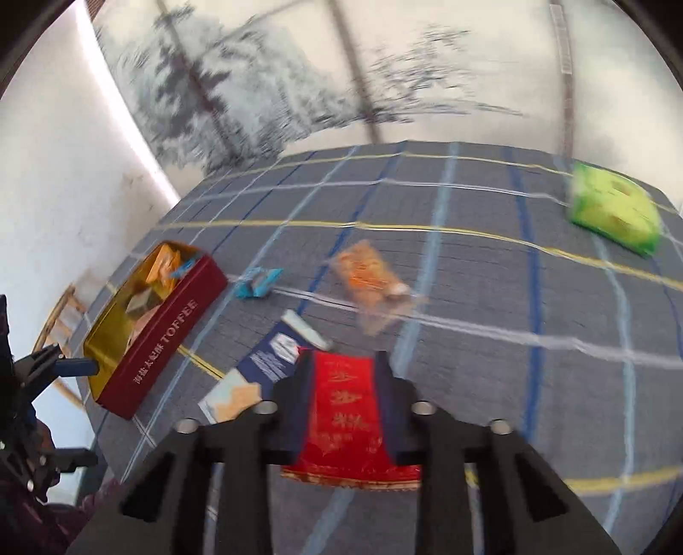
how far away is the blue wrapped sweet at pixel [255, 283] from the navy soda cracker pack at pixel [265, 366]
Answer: roughly 92 millimetres
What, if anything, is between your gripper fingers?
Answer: A red packet with gold markings is between my fingers.
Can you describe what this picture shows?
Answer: Several packaged snacks and an open box lie on a grey checked cloth, with gripper fingers in the foreground and a landscape painting on the wall behind.
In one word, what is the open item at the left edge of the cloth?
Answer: Box
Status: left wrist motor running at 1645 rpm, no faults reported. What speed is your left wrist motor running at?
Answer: 1645 rpm
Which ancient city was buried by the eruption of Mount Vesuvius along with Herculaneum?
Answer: Pompeii
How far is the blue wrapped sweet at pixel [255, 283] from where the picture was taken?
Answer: roughly 254 millimetres
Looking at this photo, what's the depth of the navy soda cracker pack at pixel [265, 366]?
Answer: roughly 197 millimetres
